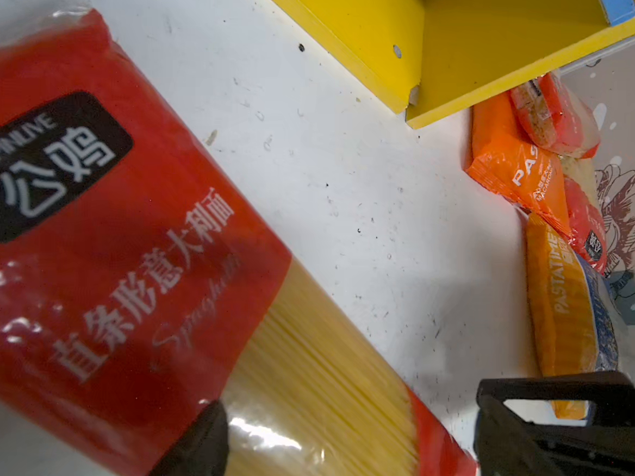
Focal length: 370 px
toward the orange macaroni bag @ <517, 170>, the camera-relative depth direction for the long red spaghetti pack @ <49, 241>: farther
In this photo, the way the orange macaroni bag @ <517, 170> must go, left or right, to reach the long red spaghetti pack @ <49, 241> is left.
